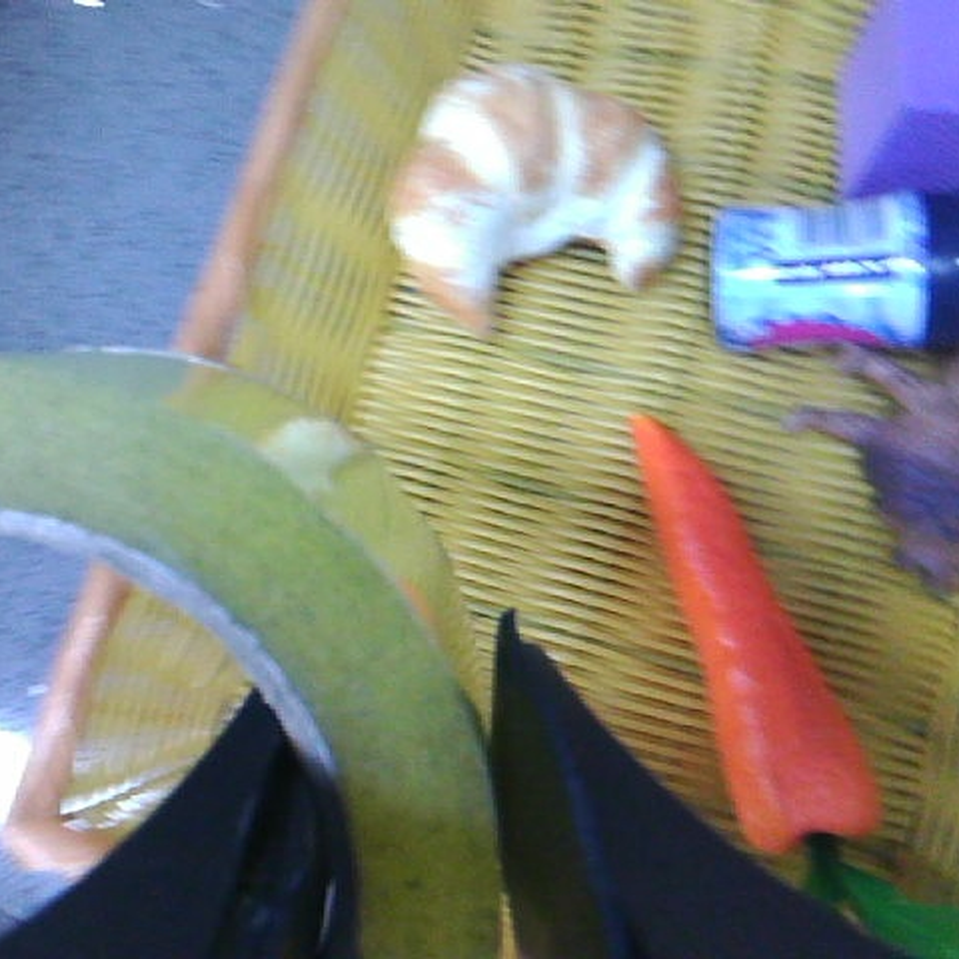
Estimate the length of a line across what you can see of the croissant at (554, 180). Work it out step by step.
Physical size ≈ 9.7 cm
Edges: (389, 229), (663, 148)
Apparent size = sqrt((663 - 389)^2 + (229 - 148)^2) = 286 px
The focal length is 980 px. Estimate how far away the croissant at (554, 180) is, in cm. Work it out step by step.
Distance from the camera = focal length * physical size / apparent size = 980 * 9.7 / 286 = 33.2 cm
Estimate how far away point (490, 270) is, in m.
0.339
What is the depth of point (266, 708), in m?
0.095
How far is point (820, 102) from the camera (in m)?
0.369
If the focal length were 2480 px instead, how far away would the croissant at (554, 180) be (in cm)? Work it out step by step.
Distance from the camera = focal length * physical size / apparent size = 2480 * 9.7 / 286 = 84.1 cm
